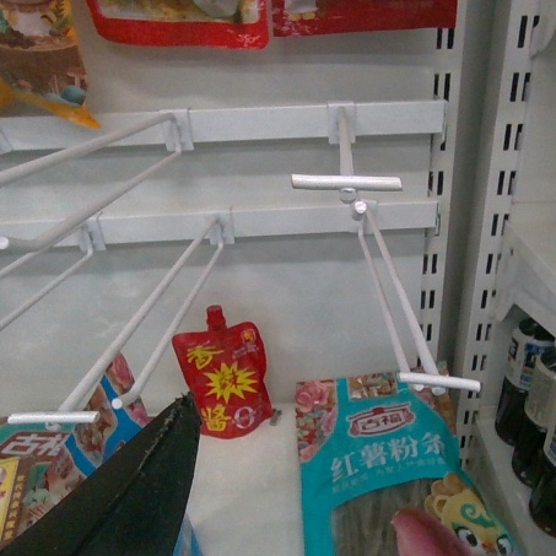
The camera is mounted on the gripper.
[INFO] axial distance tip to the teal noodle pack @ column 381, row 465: 28cm
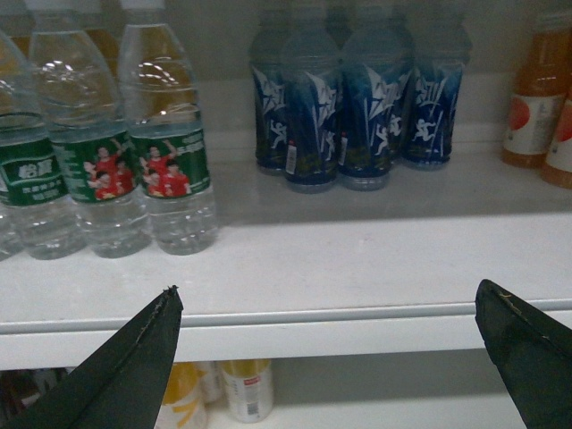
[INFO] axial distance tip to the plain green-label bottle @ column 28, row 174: 21cm
